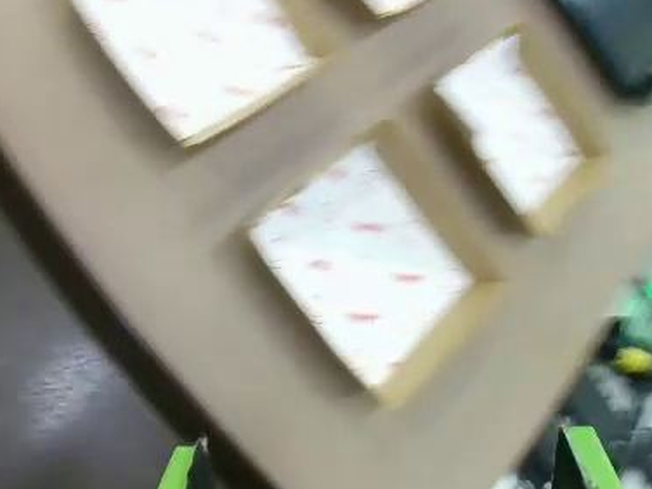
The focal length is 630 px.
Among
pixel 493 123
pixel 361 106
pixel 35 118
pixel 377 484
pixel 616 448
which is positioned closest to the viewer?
pixel 35 118

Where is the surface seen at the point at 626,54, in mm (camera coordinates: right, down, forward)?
(315, -204, 592)

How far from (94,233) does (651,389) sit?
0.703 meters

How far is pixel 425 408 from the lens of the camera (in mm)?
409

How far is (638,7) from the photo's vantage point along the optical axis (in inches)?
24.67

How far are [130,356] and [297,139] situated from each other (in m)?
0.176

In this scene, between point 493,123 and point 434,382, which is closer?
point 434,382

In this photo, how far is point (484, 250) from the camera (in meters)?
0.429

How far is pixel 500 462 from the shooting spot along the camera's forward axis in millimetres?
426

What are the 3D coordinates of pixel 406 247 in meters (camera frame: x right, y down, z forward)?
(0.055, 0.002, 0.429)

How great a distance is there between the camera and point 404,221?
432mm

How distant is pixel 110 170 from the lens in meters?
0.351

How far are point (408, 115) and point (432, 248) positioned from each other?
0.100m

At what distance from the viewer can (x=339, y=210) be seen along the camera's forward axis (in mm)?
411

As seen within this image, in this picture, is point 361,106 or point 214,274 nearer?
point 214,274

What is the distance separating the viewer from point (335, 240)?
0.405 m

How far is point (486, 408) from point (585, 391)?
0.984 feet

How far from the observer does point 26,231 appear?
31.5cm

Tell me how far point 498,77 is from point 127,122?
0.307 metres

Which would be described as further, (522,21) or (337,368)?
(522,21)

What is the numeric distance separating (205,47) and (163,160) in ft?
0.271

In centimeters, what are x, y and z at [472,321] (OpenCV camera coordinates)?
(10.0, 5.3, 41.8)

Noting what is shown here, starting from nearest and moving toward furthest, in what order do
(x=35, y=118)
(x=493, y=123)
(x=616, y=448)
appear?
(x=35, y=118) < (x=493, y=123) < (x=616, y=448)
